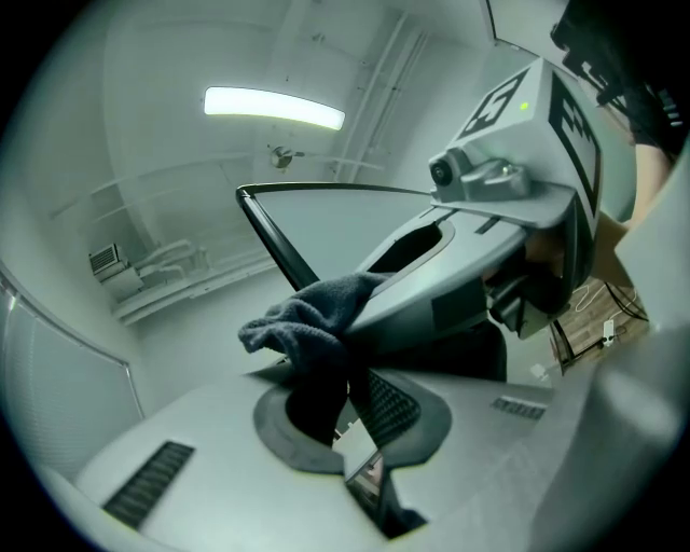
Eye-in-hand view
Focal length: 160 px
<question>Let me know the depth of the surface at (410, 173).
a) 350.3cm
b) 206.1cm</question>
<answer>b</answer>
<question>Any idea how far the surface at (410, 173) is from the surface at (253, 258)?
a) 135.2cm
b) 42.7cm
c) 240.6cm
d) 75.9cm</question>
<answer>c</answer>
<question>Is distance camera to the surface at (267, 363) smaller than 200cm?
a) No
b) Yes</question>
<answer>b</answer>
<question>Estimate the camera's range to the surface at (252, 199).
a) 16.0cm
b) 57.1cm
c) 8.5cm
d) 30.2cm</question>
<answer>a</answer>
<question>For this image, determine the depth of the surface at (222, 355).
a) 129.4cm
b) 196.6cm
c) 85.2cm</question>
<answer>a</answer>
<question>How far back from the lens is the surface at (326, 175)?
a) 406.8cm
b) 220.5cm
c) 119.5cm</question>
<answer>b</answer>
